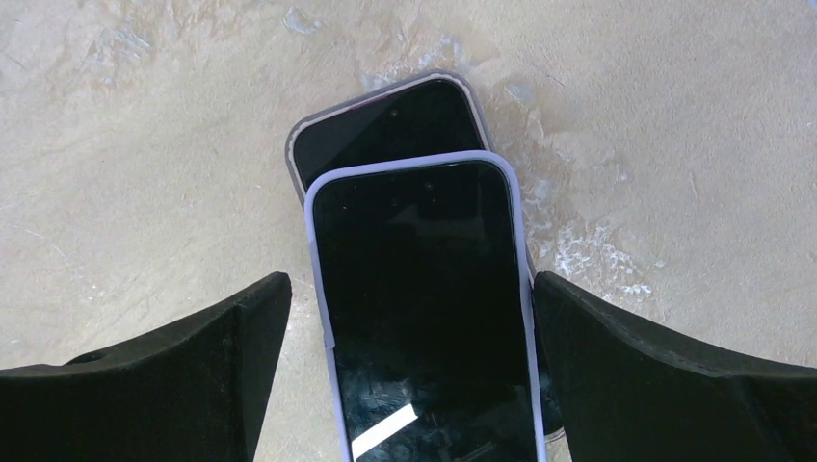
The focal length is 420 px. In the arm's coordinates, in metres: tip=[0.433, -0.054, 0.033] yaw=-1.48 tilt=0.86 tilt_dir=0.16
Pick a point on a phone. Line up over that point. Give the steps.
Phone: pixel (415, 218)
Where the gripper would land: (411, 280)
Error right in the image ≈ 0.002 m
Error up in the image ≈ 0.022 m
Image right, in the arm's axes = (cos(yaw), sin(yaw)) = (cos(-1.48), sin(-1.48)) = (0.091, -0.996)
Image up, in the arm's axes = (-sin(yaw), cos(yaw)) = (0.996, 0.091)
Move = error right * image right + error up * image up = 0.002 * (0.091, -0.996) + 0.022 * (0.996, 0.091) = (0.022, 0.000) m
Target = tip + move = (0.433, -0.054) + (0.022, 0.000) = (0.455, -0.054) m
Distance to move = sqrt(0.022^2 + 0.000^2) = 0.022 m
Lined up before moving (within 0.02 m)? 0.022 >= 0.02, so no
